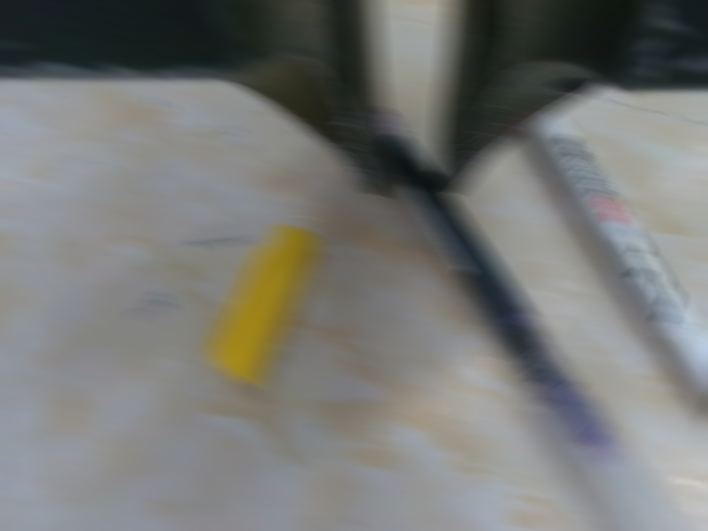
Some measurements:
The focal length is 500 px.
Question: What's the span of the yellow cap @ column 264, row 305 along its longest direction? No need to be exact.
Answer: 41 millimeters.

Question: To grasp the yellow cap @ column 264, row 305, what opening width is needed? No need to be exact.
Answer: 14 millimeters.

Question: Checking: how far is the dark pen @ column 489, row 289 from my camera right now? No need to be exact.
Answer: 136 millimeters.

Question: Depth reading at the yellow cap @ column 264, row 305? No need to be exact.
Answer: 127 millimeters.

